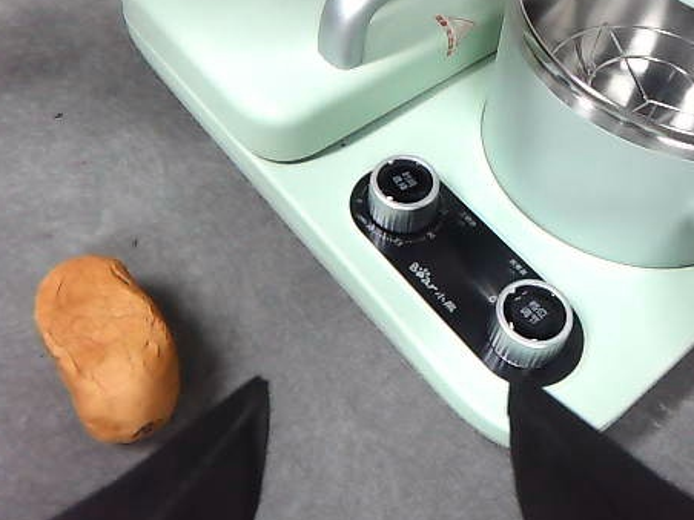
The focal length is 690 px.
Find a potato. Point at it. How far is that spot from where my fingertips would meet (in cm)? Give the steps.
Where the fingertips would meet: at (392, 398), depth ≈ 12.3 cm
Potato: at (103, 330), depth ≈ 30.8 cm
Forward = object depth − fingertip depth = 30.8 − 12.3 = 18.5 cm
Right of the fingertips ≈ -12.7 cm
Down from the fingertips ≈ 1.4 cm
Straight-line distance = √(forward² + right² + down²) = √(18.5² + (-12.7)² + 1.4²) = 22.5 cm
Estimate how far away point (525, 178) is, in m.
0.328
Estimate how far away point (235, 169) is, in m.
0.419
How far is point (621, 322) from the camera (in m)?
0.314
